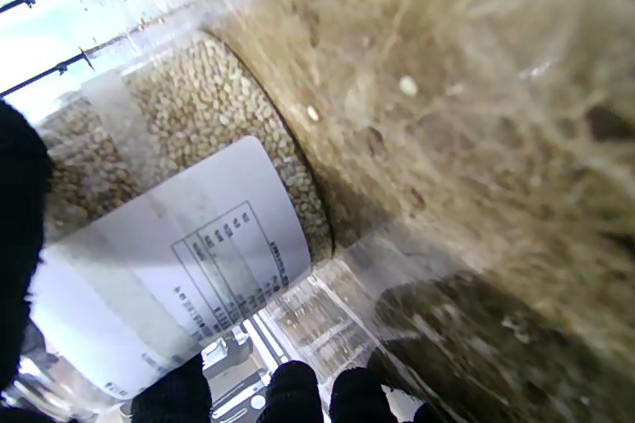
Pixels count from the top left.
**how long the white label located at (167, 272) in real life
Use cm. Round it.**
Around 6 centimetres

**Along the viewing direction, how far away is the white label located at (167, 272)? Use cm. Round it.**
Around 10 centimetres

